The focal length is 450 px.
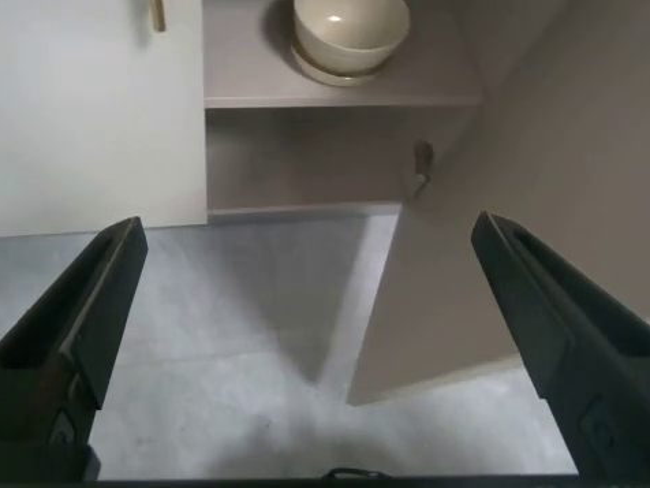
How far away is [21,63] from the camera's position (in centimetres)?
41.0

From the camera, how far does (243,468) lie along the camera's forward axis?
782 millimetres

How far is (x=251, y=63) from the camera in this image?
0.54m

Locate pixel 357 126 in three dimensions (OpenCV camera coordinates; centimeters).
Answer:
(6.2, -23.6, 91.7)

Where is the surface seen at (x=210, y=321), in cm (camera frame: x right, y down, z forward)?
(-22.0, 15.0, 84.4)

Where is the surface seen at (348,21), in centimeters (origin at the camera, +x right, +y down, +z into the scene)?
(3.0, -28.9, 59.1)

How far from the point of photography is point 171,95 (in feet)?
1.63

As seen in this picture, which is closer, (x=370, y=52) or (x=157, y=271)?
(x=370, y=52)

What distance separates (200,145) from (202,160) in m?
0.04

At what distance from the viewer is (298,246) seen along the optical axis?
0.94 meters

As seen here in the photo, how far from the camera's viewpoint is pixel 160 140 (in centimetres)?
56.4

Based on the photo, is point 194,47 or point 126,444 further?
point 126,444

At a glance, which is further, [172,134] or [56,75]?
[172,134]

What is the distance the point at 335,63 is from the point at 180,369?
0.59 m

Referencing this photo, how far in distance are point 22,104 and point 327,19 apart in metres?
0.38

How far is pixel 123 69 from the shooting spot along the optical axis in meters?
0.45

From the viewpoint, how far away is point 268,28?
56.8 cm

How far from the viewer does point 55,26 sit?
1.262 feet

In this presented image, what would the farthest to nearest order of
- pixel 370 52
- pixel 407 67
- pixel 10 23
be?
pixel 407 67 → pixel 370 52 → pixel 10 23

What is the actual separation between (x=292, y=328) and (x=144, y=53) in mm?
583

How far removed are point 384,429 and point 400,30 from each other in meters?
0.69

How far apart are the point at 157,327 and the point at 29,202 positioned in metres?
0.32

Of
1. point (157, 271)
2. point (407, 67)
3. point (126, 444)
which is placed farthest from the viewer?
point (157, 271)
